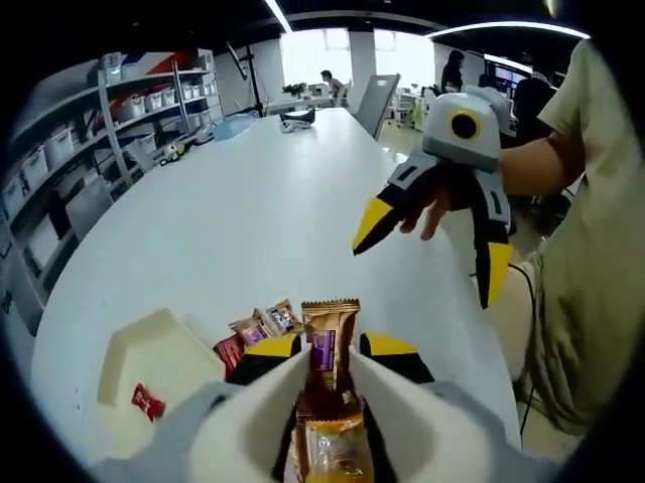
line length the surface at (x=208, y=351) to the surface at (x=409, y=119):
488 centimeters
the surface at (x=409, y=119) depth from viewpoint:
376 centimeters
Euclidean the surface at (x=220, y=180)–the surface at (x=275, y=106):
275 centimeters
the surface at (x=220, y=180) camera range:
51 centimeters
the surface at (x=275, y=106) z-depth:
256 centimeters
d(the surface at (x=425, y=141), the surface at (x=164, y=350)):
36 centimeters
